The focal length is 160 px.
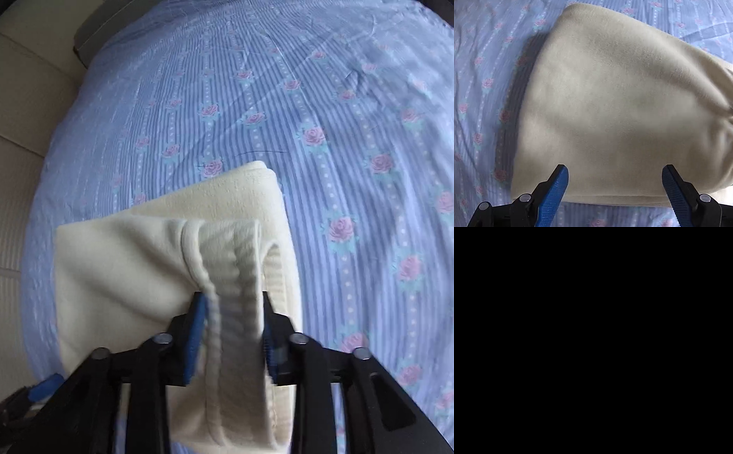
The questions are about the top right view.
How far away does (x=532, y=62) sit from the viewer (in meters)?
0.215

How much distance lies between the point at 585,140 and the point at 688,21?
0.923 feet

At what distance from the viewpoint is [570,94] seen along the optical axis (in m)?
0.152

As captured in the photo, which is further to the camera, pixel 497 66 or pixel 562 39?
pixel 497 66

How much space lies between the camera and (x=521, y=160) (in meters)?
0.143

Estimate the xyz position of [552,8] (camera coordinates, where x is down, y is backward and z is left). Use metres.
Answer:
(-0.187, -0.230, 0.080)

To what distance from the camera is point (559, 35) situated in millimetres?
158

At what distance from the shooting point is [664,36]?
0.160 meters

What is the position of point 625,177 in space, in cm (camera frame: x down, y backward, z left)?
(6.2, -14.2, -3.0)

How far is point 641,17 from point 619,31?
0.112 meters

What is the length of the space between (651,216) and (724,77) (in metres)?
0.206

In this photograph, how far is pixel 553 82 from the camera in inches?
5.95

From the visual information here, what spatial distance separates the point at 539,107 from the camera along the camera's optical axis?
14.8cm

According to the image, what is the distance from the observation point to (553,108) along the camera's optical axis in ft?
0.487

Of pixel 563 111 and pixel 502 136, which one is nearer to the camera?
pixel 563 111

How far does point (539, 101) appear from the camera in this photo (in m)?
0.149

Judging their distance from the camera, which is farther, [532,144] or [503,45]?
[503,45]

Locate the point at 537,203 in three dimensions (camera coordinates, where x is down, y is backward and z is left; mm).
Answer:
(46, -69, 31)

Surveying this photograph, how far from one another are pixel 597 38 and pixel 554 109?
3.39 inches

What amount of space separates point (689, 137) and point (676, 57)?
89 millimetres

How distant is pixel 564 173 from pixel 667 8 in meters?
0.316
